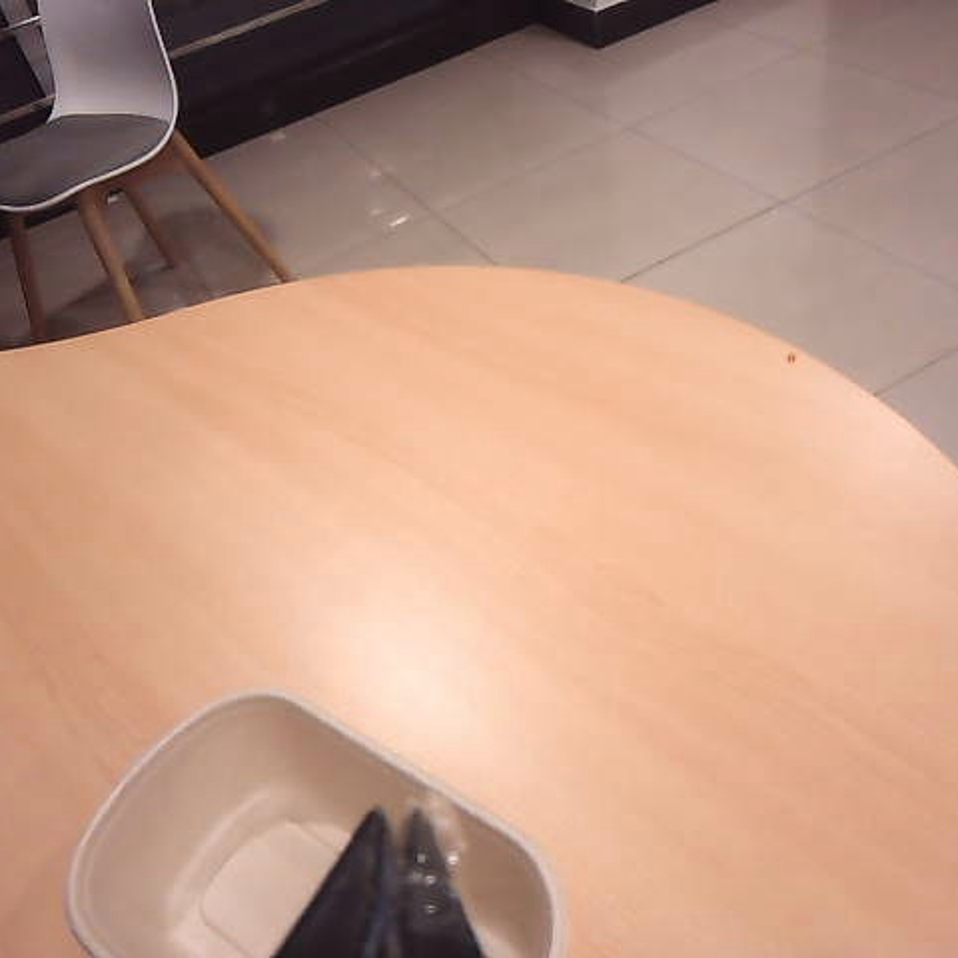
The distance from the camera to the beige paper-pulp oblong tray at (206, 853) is 15.5 in.
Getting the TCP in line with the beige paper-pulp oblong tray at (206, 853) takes 4.3 in to the left and 10.4 in down.
